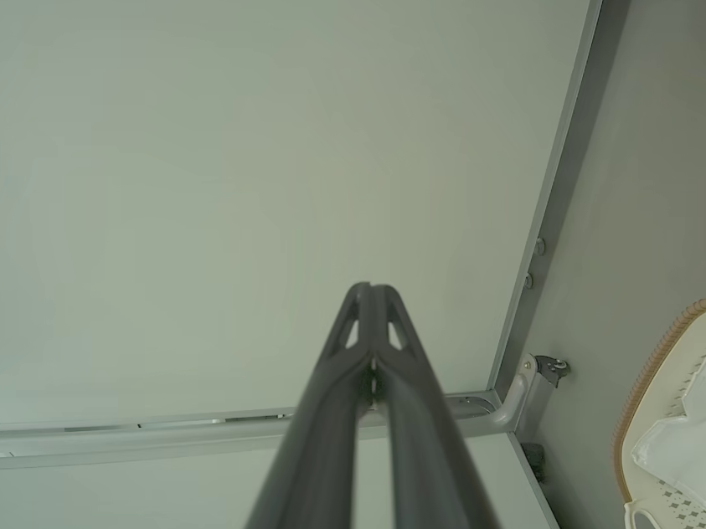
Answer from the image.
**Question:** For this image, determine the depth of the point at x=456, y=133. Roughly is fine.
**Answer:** 69 cm

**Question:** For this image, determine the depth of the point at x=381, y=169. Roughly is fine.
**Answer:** 71 cm

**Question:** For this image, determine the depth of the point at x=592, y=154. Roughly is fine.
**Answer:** 72 cm

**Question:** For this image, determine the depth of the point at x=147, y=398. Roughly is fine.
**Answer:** 92 cm

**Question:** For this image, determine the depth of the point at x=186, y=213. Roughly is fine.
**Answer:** 71 cm

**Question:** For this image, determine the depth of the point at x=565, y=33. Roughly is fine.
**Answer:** 61 cm

